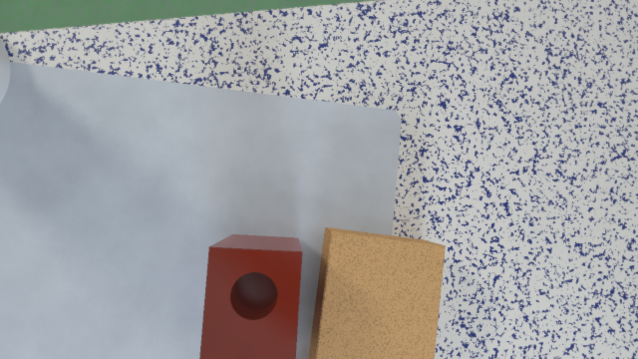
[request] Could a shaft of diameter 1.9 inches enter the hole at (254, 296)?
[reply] no
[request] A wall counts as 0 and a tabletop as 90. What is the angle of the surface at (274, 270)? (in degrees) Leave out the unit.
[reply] 90
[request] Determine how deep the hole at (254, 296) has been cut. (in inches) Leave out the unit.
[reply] 0.7
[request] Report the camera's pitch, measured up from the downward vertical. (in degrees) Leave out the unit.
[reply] 6
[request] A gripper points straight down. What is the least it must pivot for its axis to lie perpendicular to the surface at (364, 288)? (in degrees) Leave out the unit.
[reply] 0
